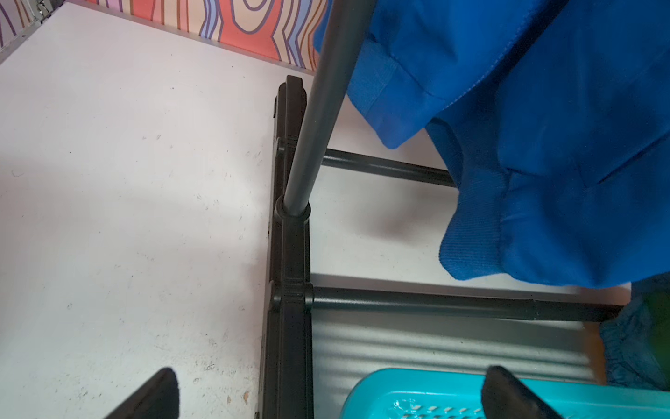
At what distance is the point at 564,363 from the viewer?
1.116 ft

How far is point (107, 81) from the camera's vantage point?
359 millimetres

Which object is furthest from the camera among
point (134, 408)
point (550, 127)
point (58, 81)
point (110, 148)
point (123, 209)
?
point (58, 81)

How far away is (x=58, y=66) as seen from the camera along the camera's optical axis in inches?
13.71

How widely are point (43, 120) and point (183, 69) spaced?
0.161 metres

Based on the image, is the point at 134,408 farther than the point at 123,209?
No

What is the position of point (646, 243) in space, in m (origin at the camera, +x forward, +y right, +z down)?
(0.136, 0.133, 0.013)

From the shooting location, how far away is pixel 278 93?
397 mm

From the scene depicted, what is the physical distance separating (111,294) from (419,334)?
0.897 ft

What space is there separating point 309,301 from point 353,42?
180 millimetres

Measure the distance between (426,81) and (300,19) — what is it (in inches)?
14.20

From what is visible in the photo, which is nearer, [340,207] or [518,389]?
[518,389]

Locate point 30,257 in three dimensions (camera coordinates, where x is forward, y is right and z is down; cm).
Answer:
(24.3, -24.1, 3.5)

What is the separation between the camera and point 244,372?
0.809 feet

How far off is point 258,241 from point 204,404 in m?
0.133

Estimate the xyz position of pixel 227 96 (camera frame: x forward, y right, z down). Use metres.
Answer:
(0.402, -0.139, -0.136)

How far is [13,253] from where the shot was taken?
0.789ft

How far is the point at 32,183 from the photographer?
0.896ft

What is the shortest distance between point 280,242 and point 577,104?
0.225 meters

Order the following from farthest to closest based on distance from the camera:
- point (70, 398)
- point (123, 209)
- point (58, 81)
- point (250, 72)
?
point (250, 72) → point (58, 81) → point (123, 209) → point (70, 398)

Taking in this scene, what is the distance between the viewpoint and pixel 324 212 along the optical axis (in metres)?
0.353

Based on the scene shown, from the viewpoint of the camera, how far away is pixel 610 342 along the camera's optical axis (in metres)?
0.349

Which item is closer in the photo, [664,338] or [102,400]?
[102,400]
